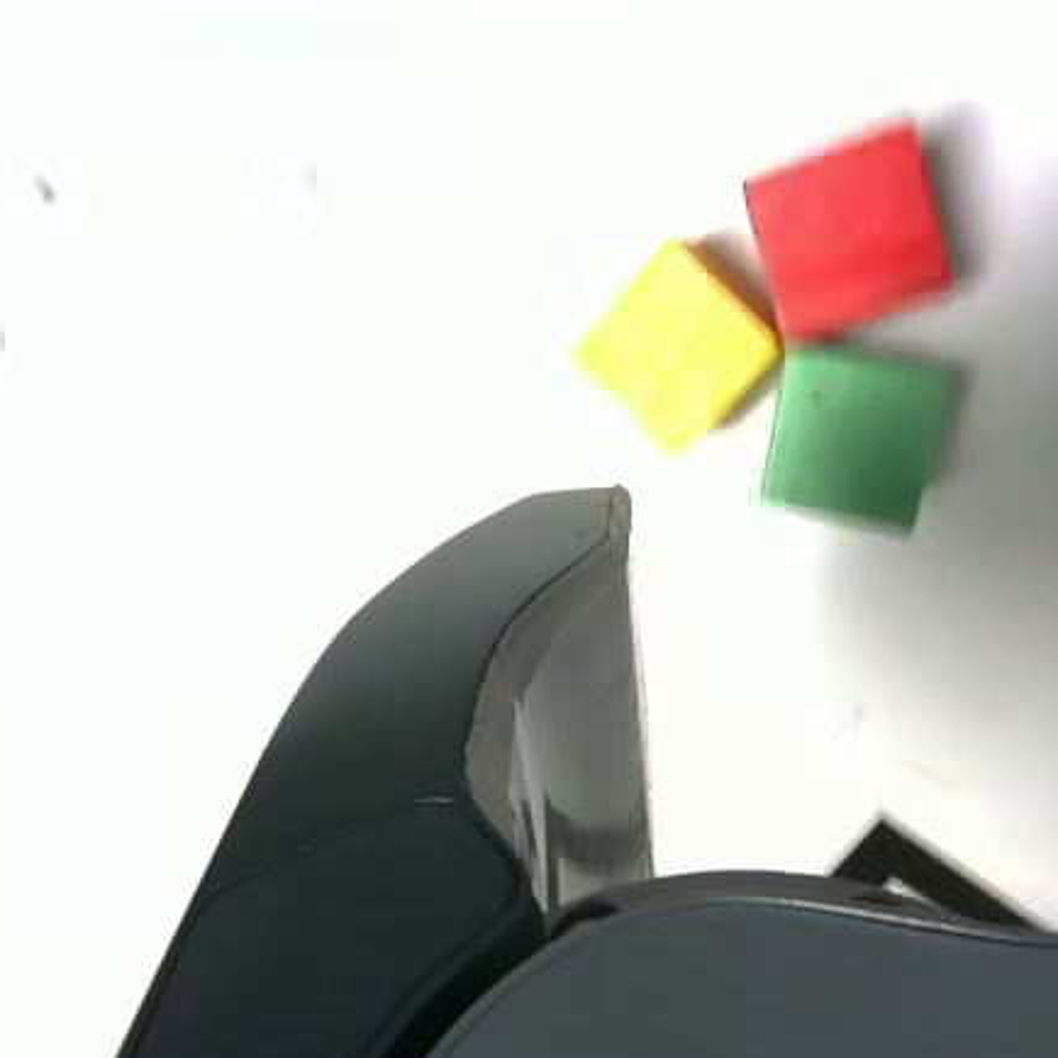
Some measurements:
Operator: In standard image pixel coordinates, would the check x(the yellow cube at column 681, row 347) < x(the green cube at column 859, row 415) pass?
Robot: Yes
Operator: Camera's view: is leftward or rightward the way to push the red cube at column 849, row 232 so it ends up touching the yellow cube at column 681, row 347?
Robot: Leftward
